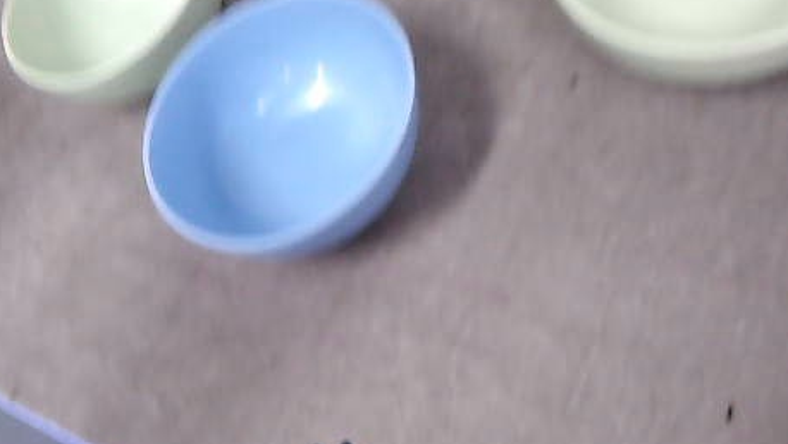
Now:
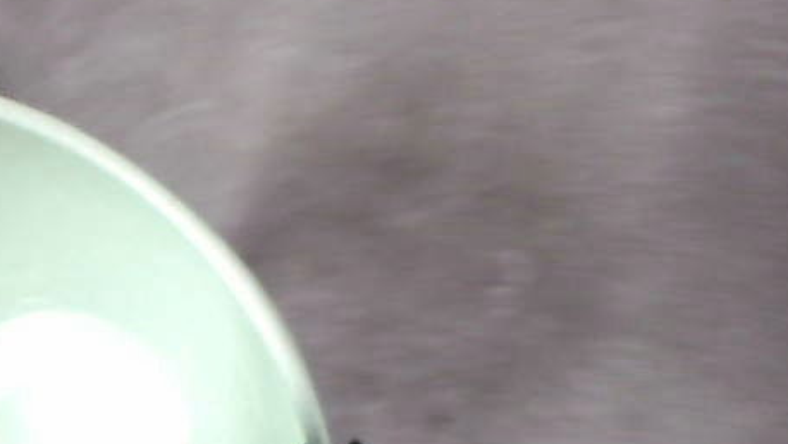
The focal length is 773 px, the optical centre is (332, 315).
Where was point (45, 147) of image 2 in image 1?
out of view
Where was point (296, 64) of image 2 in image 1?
out of view
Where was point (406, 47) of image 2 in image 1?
out of view
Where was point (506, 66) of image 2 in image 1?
out of view
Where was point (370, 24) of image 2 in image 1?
out of view
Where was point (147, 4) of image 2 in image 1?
out of view
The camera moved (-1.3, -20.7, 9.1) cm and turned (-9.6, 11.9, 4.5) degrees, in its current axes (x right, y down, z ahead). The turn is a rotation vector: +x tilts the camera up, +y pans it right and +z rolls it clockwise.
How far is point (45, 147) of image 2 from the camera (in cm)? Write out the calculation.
Match in image 1: out of view, so can't triangulate
Depth by eye ≈ 14.4 cm
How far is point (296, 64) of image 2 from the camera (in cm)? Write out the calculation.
Match in image 1: out of view, so can't triangulate
Depth by eye ≈ 28.9 cm
